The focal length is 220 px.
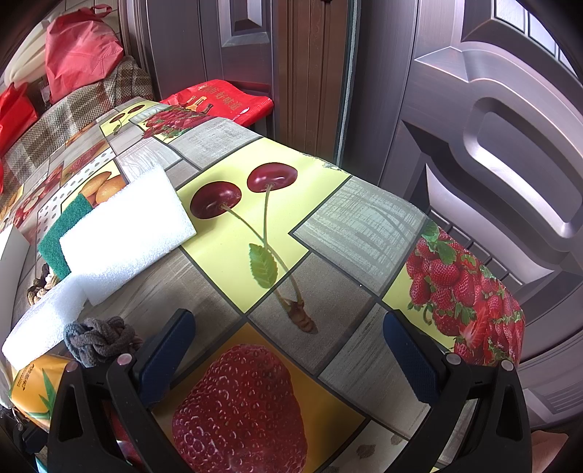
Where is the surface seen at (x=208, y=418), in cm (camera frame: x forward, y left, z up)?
(8.0, 3.9, -8.4)

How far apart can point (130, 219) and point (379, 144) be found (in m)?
0.42

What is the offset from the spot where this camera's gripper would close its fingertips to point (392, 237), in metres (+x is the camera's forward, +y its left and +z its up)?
(0.004, -0.065, 0.042)

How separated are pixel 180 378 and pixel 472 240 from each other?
19.75 inches

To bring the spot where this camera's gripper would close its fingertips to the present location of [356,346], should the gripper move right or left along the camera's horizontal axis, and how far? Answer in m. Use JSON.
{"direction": "right", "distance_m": 0.033}

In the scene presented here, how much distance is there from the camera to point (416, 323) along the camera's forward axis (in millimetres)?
103

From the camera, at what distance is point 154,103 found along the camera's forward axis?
33.0 cm

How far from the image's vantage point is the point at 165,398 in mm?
83

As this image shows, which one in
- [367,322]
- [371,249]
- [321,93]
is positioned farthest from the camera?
[321,93]

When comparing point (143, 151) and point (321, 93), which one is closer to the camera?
point (143, 151)

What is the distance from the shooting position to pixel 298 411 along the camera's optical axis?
3.36 inches

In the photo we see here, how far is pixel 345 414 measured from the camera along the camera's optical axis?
0.271ft

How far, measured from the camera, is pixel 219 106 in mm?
508

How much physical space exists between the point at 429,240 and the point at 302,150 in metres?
0.30

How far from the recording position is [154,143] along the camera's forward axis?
21.8 cm

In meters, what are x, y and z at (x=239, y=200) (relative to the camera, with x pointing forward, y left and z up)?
(0.158, 0.036, 0.033)

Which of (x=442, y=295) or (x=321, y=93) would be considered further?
(x=321, y=93)

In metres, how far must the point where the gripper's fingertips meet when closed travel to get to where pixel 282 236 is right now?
0.04

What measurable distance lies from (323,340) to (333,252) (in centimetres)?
5.1

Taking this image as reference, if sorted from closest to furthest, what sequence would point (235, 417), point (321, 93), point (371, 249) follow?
point (235, 417) → point (371, 249) → point (321, 93)

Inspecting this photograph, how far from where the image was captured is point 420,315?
0.10 metres

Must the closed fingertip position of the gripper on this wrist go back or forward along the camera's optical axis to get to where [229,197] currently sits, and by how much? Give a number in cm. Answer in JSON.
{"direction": "forward", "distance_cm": 3.1}

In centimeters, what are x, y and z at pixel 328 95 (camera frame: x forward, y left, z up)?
(25.8, -5.5, 21.1)

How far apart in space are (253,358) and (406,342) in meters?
0.07

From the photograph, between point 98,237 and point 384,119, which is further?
point 384,119

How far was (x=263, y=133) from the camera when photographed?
23.33 inches
